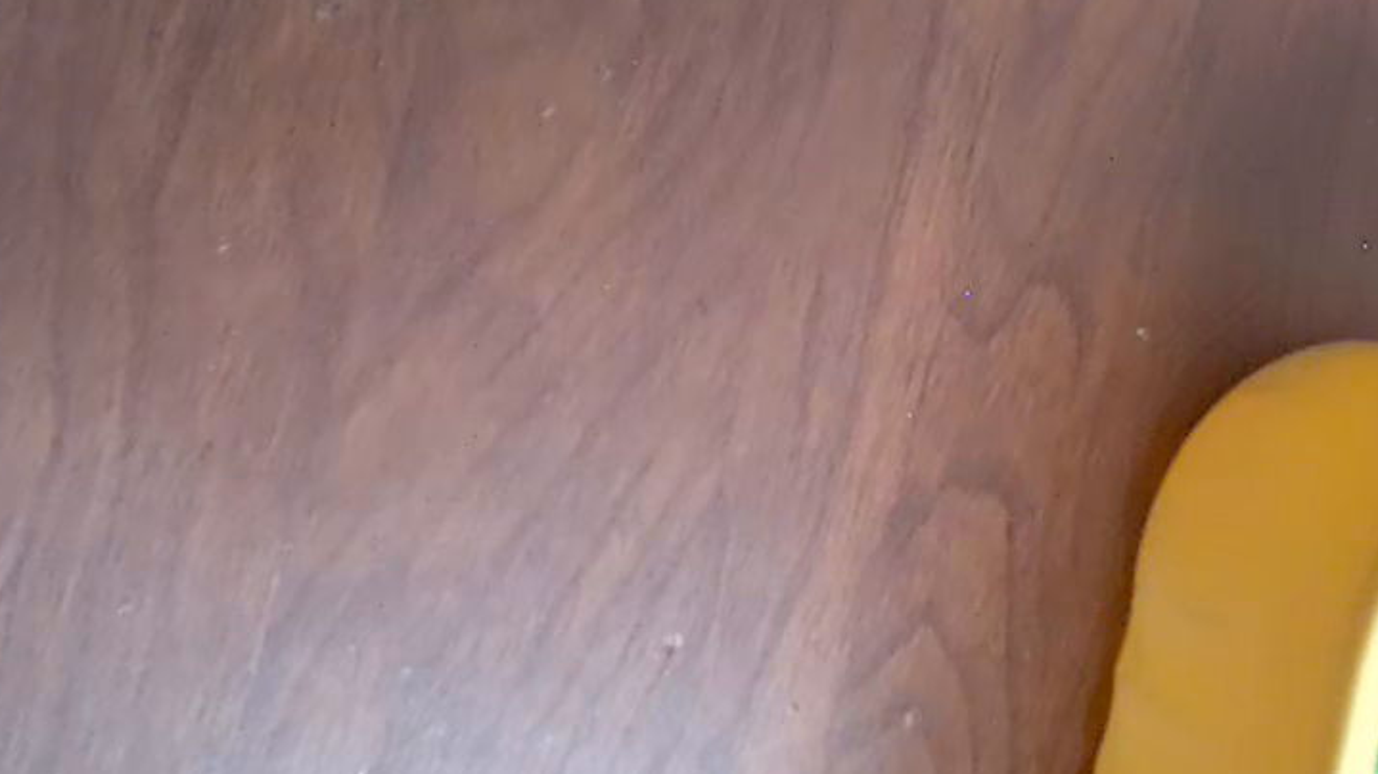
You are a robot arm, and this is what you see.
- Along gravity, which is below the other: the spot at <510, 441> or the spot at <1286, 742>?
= spot at <510, 441>
